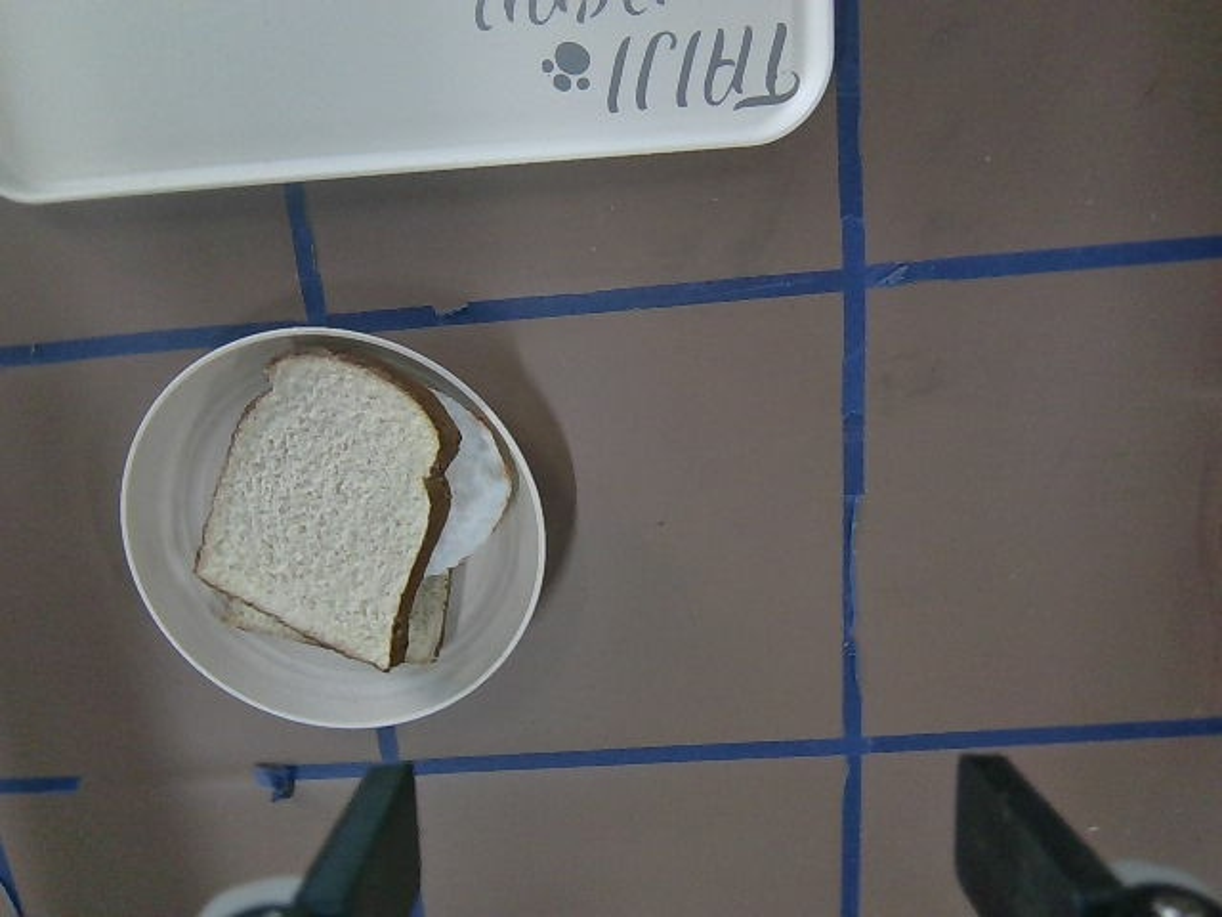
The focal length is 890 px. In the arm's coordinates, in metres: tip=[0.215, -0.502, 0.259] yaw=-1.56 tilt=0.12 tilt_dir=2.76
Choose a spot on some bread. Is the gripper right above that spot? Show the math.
Bread: at (329, 514)
Going straight down, the gripper lands at: (666, 457)
Error right in the picture ≈ -0.148 m
Error up in the picture ≈ -0.015 m
Picture right, in the arm's axes = (cos(yaw), sin(yaw)) = (cos(-1.56), sin(-1.56)) = (0.011, -1.000)
Picture up, in the arm's axes = (-sin(yaw), cos(yaw)) = (1.000, 0.011)
Move = error right * picture right + error up * picture up = -0.148 * (0.011, -1.000) + (-0.015) * (1.000, 0.011) = (-0.017, 0.148) m
New position = tip + move = (0.215, -0.502) + (-0.017, 0.148) = (0.198, -0.354) m
Distance to move = sqrt((-0.017)^2 + 0.148^2) = 0.149 m
Lined up (within 0.02 m)? 0.149 >= 0.02, so no
